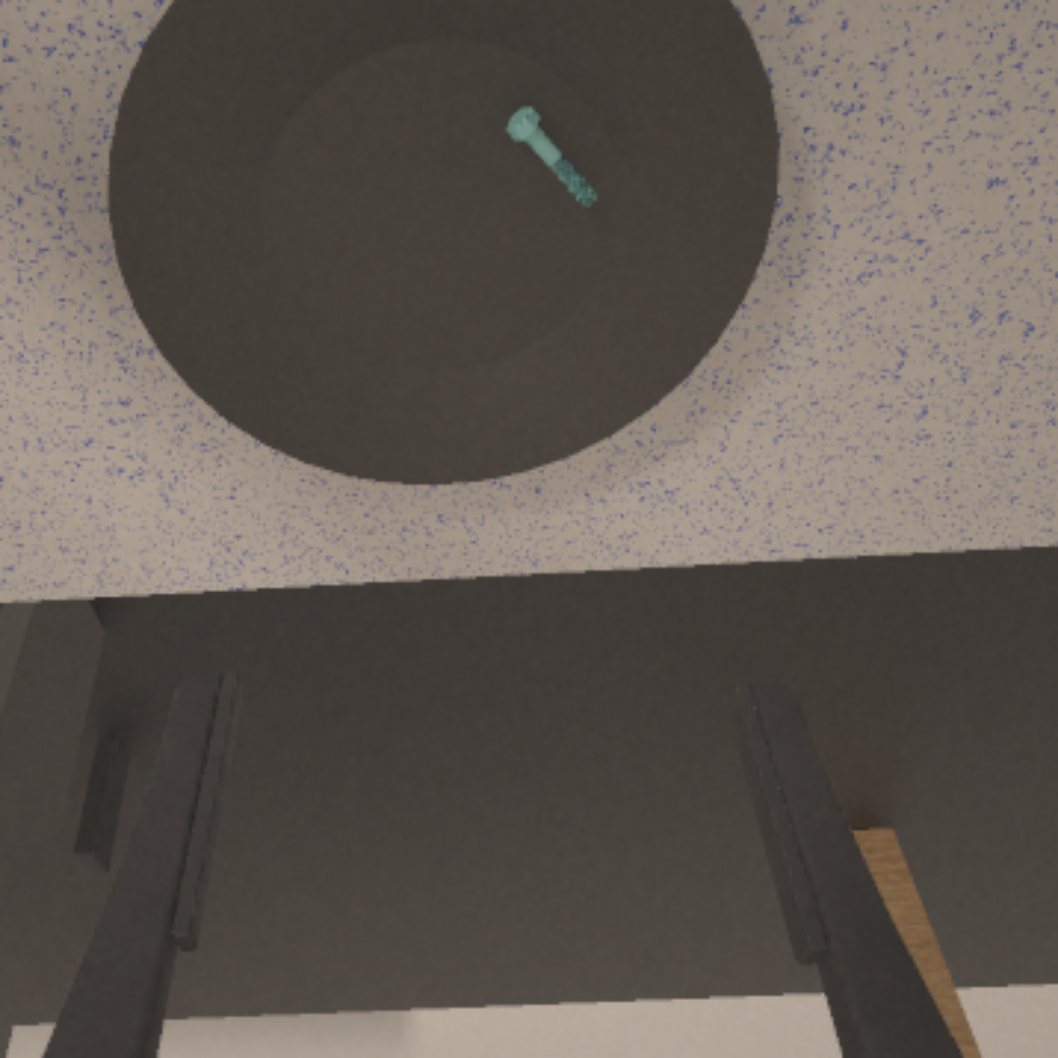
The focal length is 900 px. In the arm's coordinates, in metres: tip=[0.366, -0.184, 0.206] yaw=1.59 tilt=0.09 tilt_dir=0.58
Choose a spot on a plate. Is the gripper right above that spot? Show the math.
Plate: pixel (403, 187)
Spot straight below the gripper: (431, 133)
Gap right in the picture ~ -0.008 m
Gap up in the picture ~ -0.016 m
Picture right, in the arm's axes = (cos(yaw), sin(yaw)) = (cos(1.59), sin(1.59)) = (-0.019, 1.000)
Picture up, in the arm's axes = (-sin(yaw), cos(yaw)) = (-1.000, -0.019)
Move = gap right * picture right + gap up * picture up = -0.008 * (-0.019, 1.000) + (-0.016) * (-1.000, -0.019) = (0.016, -0.008) m
New position = tip + move = (0.366, -0.184) + (0.016, -0.008) = (0.382, -0.192) m
Distance to move = sqrt(0.016**2 + (-0.008)**2) = 0.018 m
Lined up (within 0.02 m)? 0.018 < 0.02, so yes
